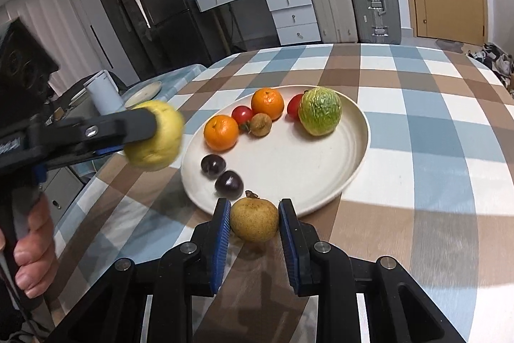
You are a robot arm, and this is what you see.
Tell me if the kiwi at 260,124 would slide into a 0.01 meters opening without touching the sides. No
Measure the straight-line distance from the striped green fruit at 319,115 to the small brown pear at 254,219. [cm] Around 14 centimeters
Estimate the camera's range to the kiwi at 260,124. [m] Around 0.25 meters
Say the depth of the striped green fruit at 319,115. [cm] Around 21 centimeters
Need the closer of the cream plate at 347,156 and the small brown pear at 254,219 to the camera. The small brown pear
